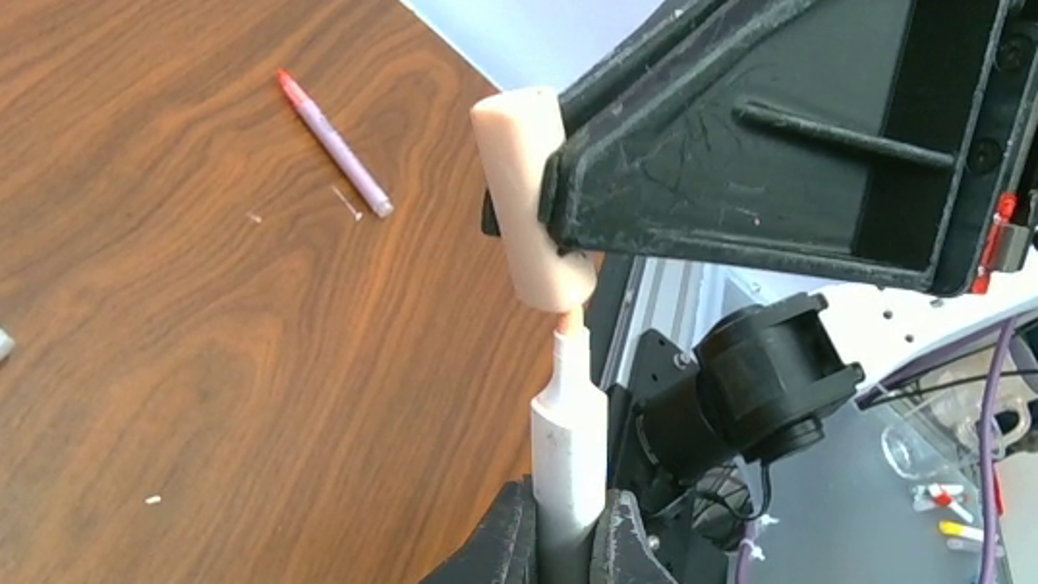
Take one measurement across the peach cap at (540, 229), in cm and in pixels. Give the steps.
Actual span: about 3.1 cm
Opposite edges: (510, 92), (559, 315)
Apparent span = sqrt((559 - 510)^2 + (315 - 92)^2) = 228 px
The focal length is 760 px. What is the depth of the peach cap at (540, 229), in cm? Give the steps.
Distance = focal length * actual span / apparent span = 760 * 3.1 / 228 = 10.3 cm
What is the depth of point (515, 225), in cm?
10.5
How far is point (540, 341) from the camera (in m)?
0.51
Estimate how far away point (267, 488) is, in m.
0.33
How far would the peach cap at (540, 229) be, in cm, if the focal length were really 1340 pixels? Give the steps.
Distance = focal length * actual span / apparent span = 1340 * 3.1 / 228 = 18.2 cm
